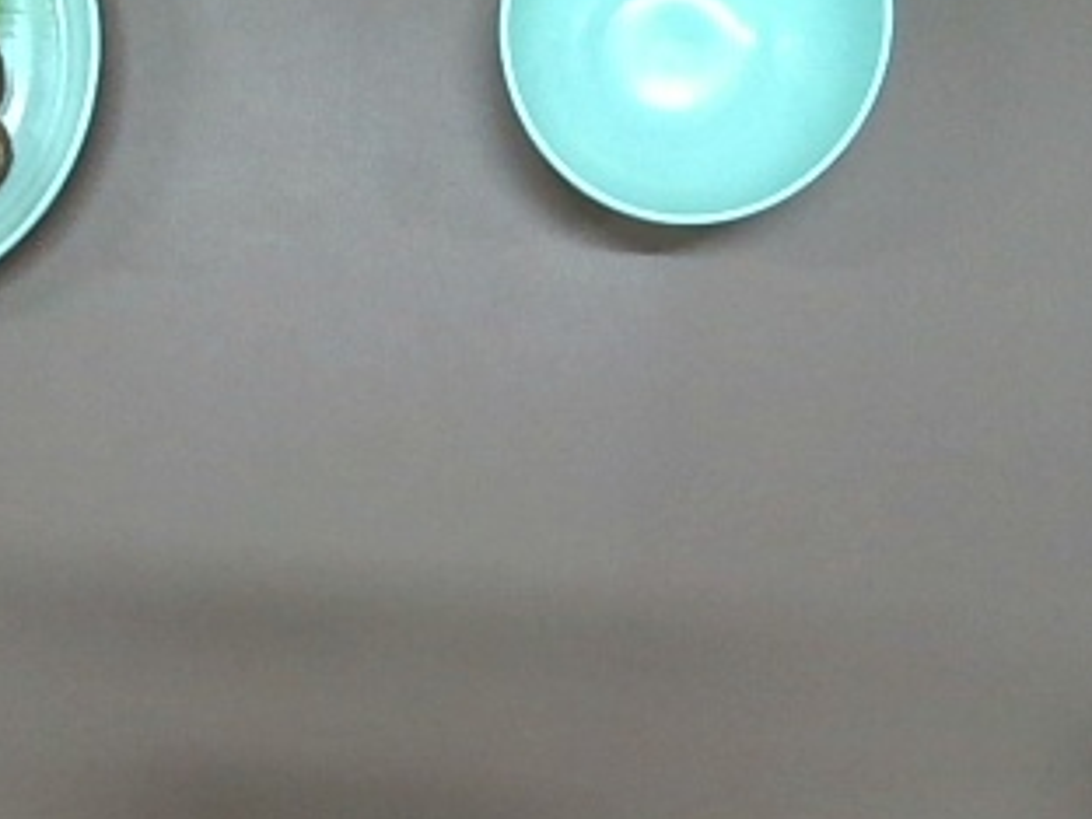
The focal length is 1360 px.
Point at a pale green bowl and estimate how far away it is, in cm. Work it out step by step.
Position in the image: (694, 19)
Edge pixels: (502, 19), (890, 19)
Apparent size = 890 - 502 = 388 px
Actual size ~ 13.5 cm
Distance from the camera = focal length * actual size / apparent size = 1360 * 13.5 / 388 = 47.3 cm
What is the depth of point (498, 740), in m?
0.568
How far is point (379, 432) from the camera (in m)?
0.547
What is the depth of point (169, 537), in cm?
55.5
